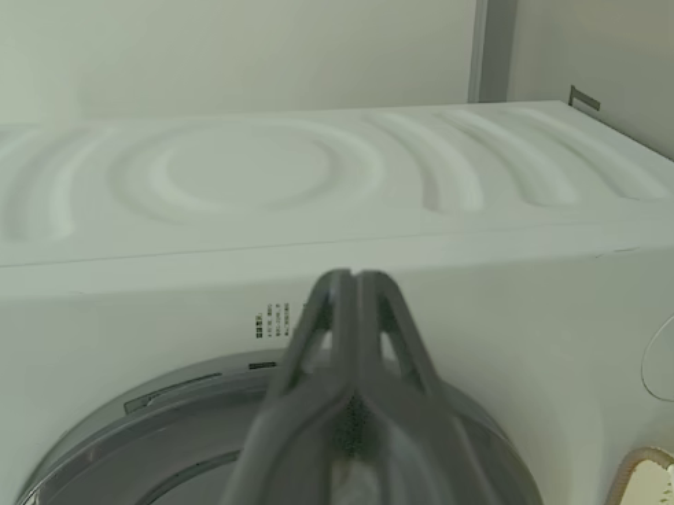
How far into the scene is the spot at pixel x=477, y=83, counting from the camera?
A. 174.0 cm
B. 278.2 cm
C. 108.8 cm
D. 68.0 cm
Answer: C
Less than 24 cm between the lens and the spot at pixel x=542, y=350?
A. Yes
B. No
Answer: B
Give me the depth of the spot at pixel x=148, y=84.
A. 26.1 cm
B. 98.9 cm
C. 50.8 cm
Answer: B
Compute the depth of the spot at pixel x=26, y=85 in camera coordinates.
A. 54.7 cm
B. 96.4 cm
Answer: B
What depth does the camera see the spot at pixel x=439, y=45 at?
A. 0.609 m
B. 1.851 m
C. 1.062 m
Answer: C
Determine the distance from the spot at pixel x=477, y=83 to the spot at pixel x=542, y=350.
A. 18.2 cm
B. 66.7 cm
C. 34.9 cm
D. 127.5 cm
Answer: B
